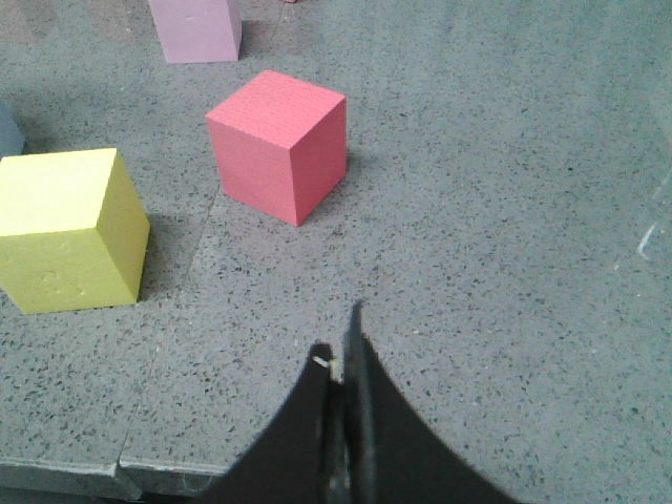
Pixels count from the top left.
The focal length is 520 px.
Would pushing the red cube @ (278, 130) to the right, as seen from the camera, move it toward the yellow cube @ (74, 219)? No.
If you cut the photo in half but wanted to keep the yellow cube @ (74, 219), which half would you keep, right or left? Left.
